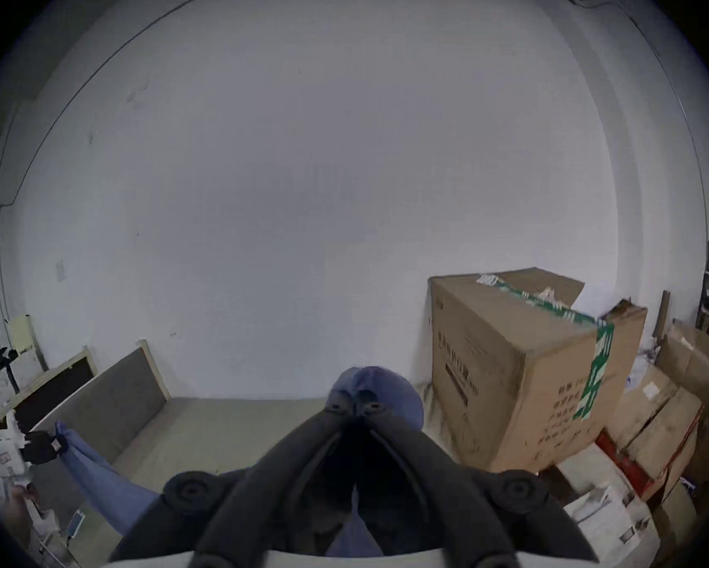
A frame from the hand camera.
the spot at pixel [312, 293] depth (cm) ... 93
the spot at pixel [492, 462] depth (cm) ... 40
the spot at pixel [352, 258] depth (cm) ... 90
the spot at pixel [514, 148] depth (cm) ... 76
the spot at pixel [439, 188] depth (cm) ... 83
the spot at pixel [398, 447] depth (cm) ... 6
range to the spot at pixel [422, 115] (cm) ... 76
